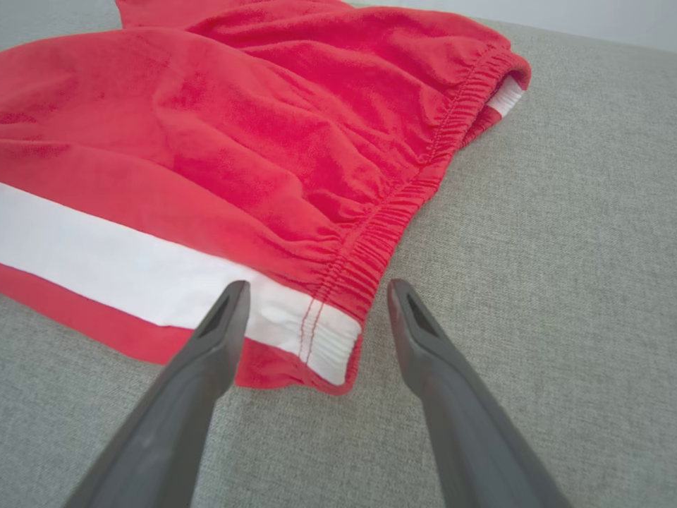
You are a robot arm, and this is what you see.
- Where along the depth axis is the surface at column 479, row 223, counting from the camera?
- Around 16.7 centimeters.
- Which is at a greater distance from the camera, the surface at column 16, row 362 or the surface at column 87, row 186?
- The surface at column 87, row 186.
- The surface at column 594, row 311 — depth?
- Around 14.7 centimeters.
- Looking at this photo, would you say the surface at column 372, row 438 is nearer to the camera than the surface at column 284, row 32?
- Yes.
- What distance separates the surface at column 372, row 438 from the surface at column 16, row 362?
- Around 15.3 centimeters.
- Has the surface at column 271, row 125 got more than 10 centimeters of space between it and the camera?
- Yes.
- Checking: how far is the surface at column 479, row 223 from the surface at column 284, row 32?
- Around 16.3 centimeters.
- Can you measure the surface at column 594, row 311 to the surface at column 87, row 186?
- Around 24.0 centimeters.
